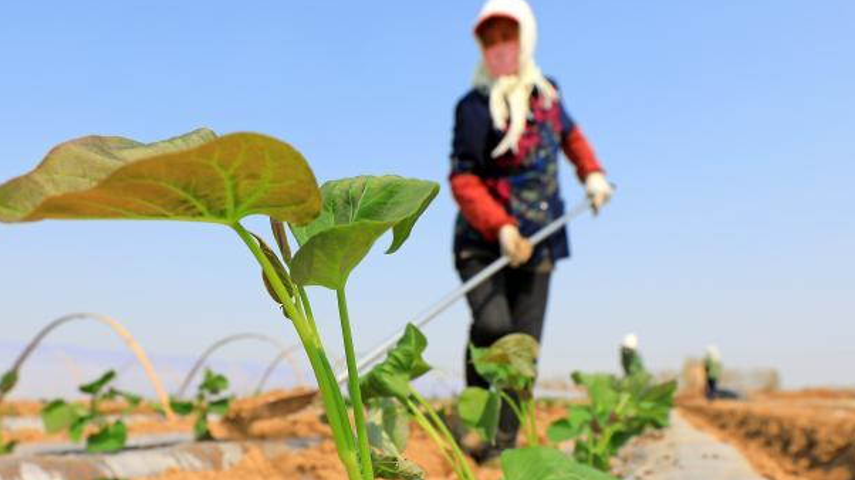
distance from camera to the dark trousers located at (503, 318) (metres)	2.78
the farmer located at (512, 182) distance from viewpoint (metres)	2.86
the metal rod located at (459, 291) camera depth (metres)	2.60
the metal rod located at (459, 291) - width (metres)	0.03
